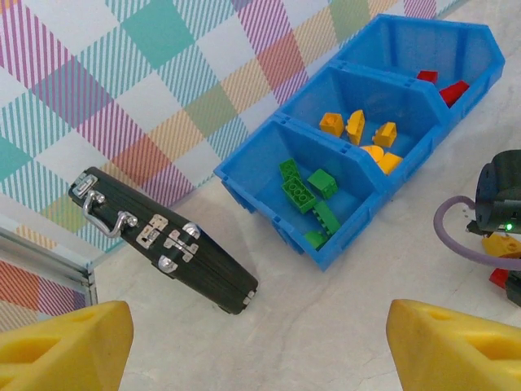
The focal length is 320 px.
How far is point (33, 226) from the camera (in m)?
0.631
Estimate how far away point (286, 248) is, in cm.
55.0
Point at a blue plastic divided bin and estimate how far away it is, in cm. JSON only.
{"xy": [371, 73], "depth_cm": 53.7}
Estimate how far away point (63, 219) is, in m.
0.651
